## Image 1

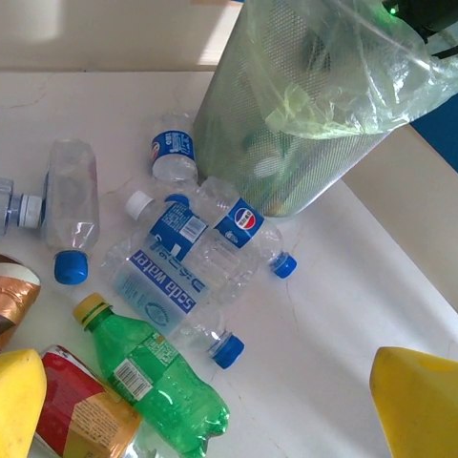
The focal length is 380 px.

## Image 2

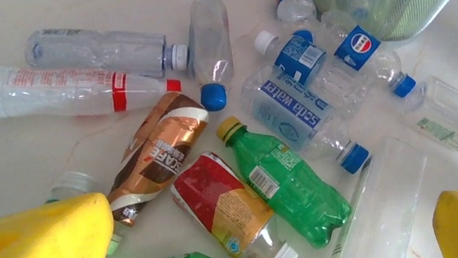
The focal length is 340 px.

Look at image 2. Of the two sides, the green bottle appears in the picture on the right.
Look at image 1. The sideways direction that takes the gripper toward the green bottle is left.
